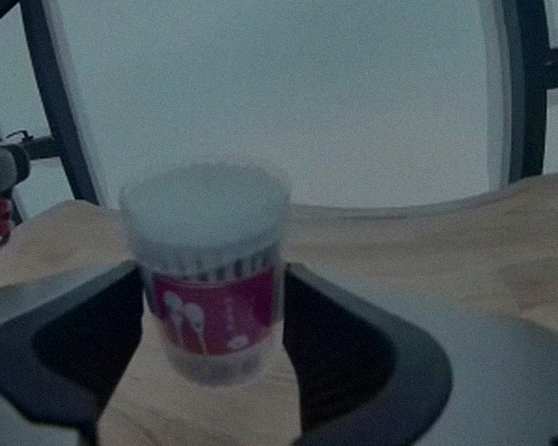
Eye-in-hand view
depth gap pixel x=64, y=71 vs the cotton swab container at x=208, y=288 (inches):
30.9
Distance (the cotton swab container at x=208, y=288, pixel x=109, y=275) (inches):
1.3
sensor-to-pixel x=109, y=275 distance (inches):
3.3
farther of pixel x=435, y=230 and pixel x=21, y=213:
pixel x=21, y=213
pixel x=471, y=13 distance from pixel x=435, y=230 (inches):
25.1
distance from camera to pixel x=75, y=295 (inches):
2.7
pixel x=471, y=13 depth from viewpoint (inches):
23.2
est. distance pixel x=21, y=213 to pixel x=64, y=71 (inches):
46.7
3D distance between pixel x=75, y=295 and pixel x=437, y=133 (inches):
37.1
